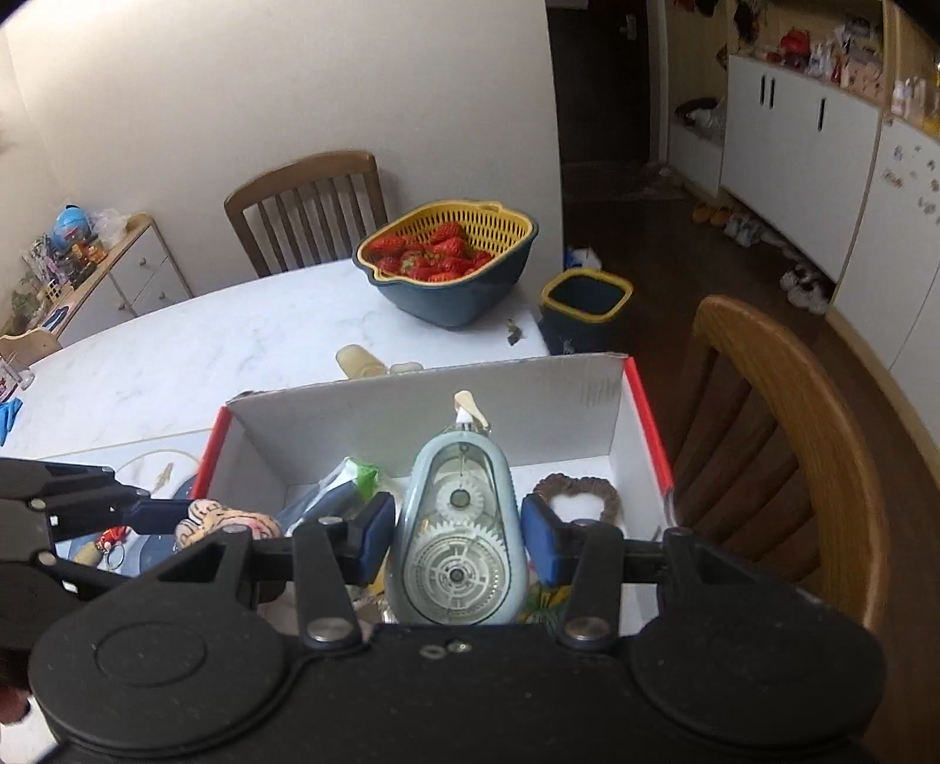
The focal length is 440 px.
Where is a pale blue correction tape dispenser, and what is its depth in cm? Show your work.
Pixel: (459, 529)
Endpoints: (402, 508), (516, 508)
Apparent size = 516 - 402 = 114 px
Physical size ≈ 3.5 cm
Depth = focal length · physical size / apparent size = 440 · 3.5 / 114 = 13.5 cm
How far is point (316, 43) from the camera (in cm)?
82.0
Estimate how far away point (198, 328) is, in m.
0.575
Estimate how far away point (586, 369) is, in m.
0.268
